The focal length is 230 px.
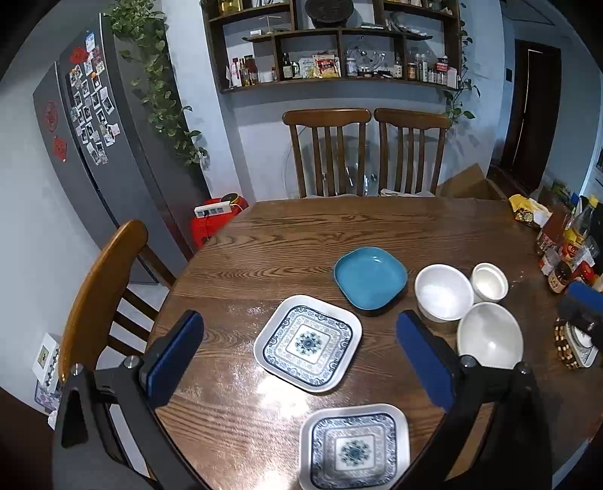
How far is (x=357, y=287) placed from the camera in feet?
1.383

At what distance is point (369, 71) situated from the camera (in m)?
0.895

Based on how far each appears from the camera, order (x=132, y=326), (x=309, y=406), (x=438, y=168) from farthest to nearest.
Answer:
(x=438, y=168)
(x=132, y=326)
(x=309, y=406)

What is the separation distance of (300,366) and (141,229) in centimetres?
48.2

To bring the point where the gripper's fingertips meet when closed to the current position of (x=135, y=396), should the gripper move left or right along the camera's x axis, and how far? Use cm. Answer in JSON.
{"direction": "left", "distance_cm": 5.2}

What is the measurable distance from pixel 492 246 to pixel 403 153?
87.3 cm

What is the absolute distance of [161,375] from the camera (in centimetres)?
6.3

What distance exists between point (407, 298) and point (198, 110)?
1301 millimetres

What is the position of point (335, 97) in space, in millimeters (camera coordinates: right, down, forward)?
(184, -833, 1091)

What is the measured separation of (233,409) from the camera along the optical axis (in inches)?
11.03

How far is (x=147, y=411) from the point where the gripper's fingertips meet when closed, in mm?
100

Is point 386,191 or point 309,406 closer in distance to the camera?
point 309,406

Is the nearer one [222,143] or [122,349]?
[122,349]

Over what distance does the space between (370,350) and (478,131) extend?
158.6cm

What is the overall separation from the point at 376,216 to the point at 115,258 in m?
0.647

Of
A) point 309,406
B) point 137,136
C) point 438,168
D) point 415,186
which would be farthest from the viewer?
point 415,186

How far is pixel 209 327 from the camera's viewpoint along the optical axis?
0.391 metres

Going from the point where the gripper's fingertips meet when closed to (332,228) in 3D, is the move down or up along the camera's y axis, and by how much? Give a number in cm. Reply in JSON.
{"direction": "up", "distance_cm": 7.7}

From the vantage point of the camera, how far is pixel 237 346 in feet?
1.185

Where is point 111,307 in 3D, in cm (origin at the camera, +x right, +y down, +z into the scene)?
(-42.2, 13.3, 36.6)

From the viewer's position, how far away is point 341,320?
375 mm

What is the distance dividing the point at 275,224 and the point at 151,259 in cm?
34.6

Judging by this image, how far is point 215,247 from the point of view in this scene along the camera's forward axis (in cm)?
54.8

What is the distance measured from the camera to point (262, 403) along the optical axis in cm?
28.8

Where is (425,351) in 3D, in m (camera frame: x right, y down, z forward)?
(0.051, 0.043, 0.079)

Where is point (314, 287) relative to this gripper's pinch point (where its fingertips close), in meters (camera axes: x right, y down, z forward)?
(0.023, 0.044, 0.306)

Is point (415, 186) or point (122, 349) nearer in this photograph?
point (122, 349)
